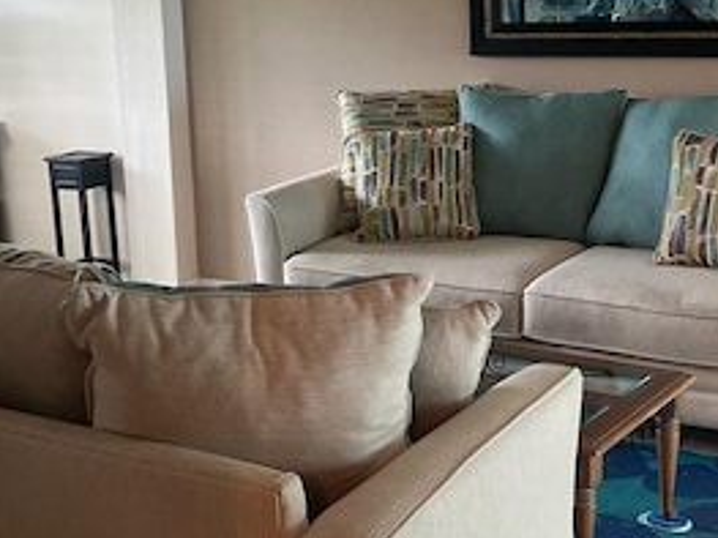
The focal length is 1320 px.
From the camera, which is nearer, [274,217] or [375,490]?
[375,490]

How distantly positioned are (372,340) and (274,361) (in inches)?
5.9

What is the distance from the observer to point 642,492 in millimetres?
3537

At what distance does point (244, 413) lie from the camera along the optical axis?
1.96 meters

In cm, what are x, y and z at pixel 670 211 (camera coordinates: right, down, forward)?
(92, -17, 398)

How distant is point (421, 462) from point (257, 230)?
244 centimetres

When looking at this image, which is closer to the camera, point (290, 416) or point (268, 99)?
point (290, 416)

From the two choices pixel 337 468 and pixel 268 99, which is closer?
pixel 337 468

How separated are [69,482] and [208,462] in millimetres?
244

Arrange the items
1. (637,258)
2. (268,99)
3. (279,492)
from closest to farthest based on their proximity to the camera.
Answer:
(279,492), (637,258), (268,99)

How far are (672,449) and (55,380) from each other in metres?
1.58

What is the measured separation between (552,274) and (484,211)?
0.64 meters

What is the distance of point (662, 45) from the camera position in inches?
175

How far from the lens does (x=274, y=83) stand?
17.3ft

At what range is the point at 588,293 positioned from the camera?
12.5 ft

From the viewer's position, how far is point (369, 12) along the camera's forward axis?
502 cm

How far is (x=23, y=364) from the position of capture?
2.15 metres

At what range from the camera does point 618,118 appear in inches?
174

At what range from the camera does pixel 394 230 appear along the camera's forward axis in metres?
4.43

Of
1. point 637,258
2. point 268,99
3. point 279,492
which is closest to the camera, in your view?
point 279,492

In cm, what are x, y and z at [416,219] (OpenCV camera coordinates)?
(19, -16, 443)

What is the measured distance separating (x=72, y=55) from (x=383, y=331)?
4.12 m

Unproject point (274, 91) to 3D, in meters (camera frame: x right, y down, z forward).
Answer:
(-0.34, -0.71, 5.29)
